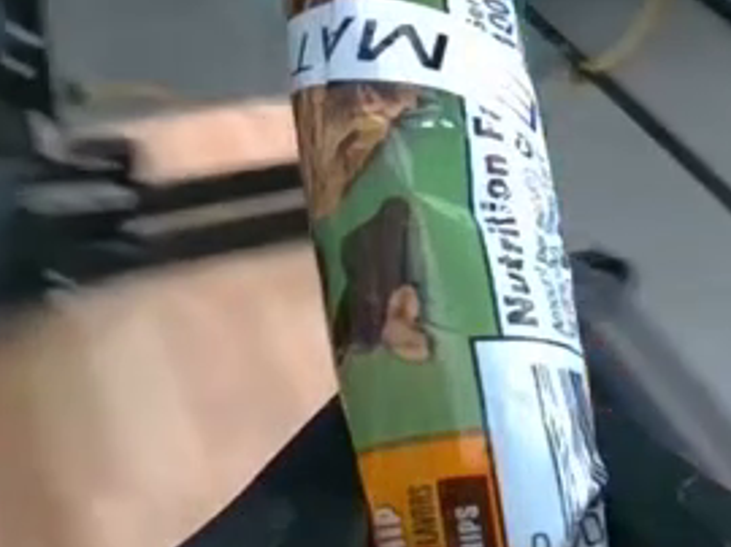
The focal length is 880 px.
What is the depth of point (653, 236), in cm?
213.2
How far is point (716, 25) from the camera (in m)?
3.042
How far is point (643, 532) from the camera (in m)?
0.065
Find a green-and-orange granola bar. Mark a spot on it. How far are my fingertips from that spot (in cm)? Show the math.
Where the fingertips would meet: at (447, 399), depth ≈ 10.9 cm
Green-and-orange granola bar: at (418, 166), depth ≈ 7.7 cm
Ahead = object depth - fingertip depth = 7.7 - 10.9 = -3.2 cm
Right of the fingertips ≈ -0.6 cm
Down from the fingertips ≈ -2.6 cm
Distance = √(ahead² + right² + down²) = √((-3.2)² + (-0.6)² + (-2.6)²) = 4.2 cm
